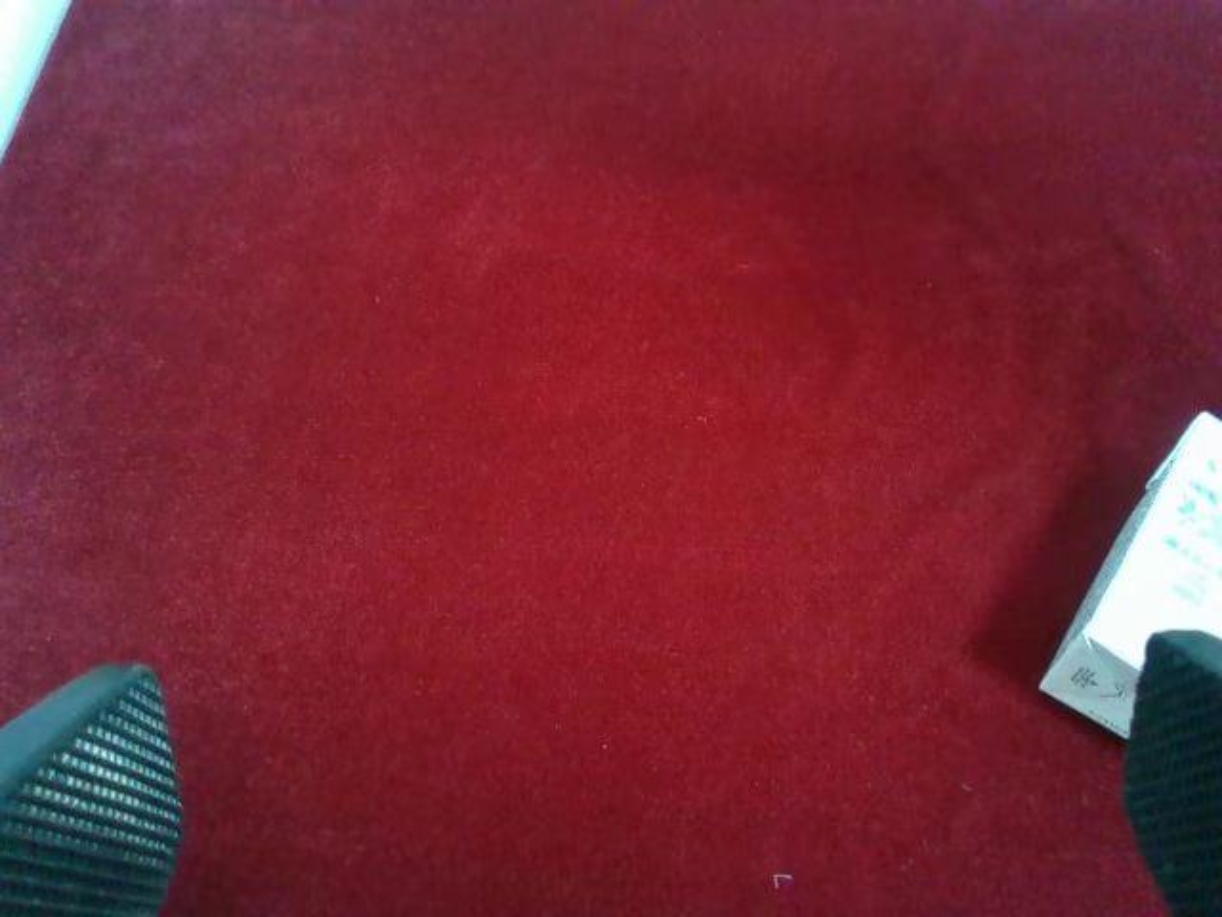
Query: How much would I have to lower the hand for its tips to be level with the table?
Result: 9.7 inches
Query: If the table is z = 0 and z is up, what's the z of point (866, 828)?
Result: 0.0 inches
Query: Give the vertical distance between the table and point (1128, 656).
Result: 1.6 inches
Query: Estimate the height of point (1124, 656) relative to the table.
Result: 1.6 inches
